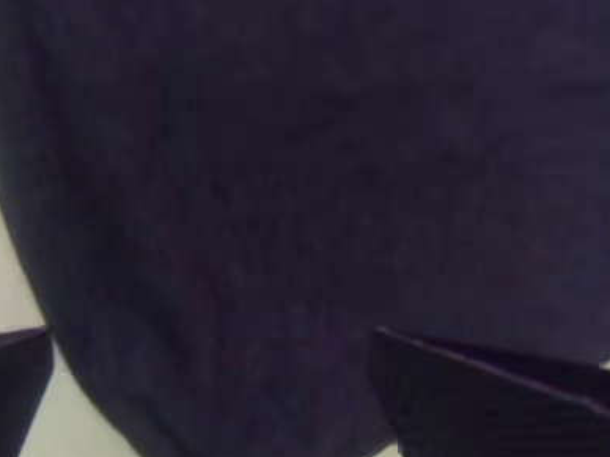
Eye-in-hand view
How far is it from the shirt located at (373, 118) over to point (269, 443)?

about 12.9 centimetres

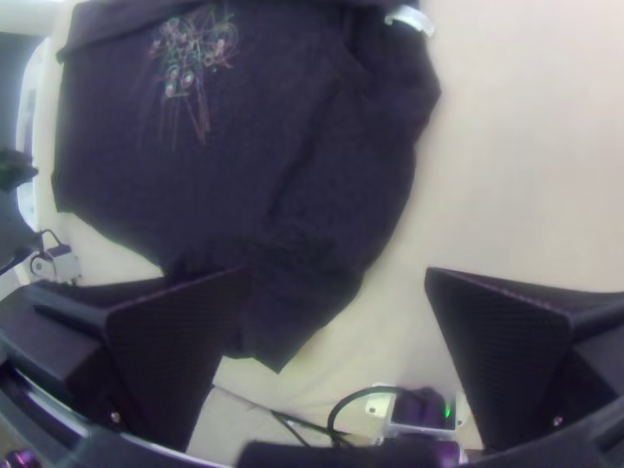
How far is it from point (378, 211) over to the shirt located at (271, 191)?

about 9.7 centimetres

